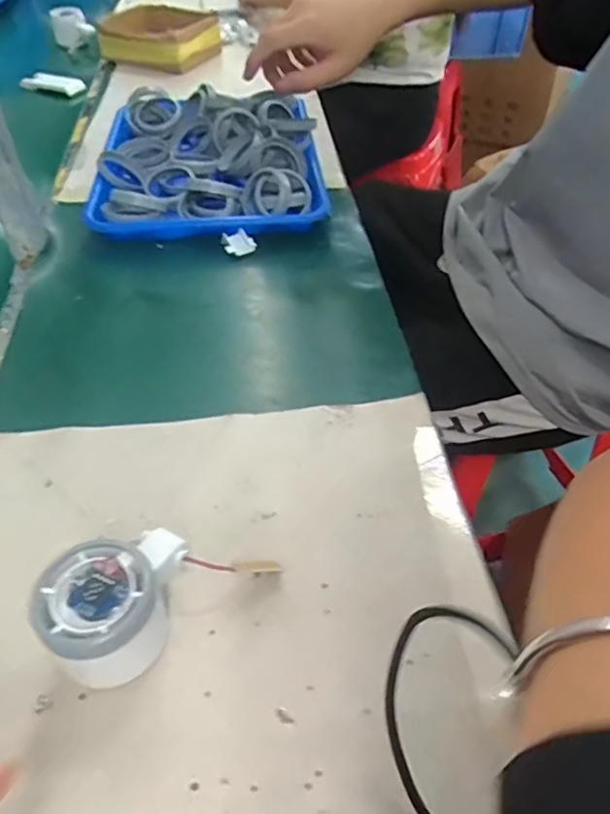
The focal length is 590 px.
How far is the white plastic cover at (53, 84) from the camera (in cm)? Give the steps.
Edge pixels: (22, 78), (86, 90)
Actual span ≈ 10.3 cm
Span in pixels = √((86 - 22)² + (90 - 78)²) = 65 px
Distance from the camera = focal length · actual span / span in pixels = 590 · 10.3 / 65 = 93.5 cm
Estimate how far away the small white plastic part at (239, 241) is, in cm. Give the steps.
Edge pixels: (221, 242), (256, 243)
Actual span ≈ 3.6 cm
Span in pixels = √((256 - 221)² + (243 - 242)²) = 35 px
Distance from the camera = focal length · actual span / span in pixels = 590 · 3.6 / 35 = 60.7 cm
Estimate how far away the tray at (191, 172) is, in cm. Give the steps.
Edge pixels: (83, 211), (328, 194)
Actual span ≈ 28.6 cm
Span in pixels = √((328 - 83)² + (211 - 194)²) = 246 px
Distance from the camera = focal length · actual span / span in pixels = 590 · 28.6 / 246 = 68.6 cm
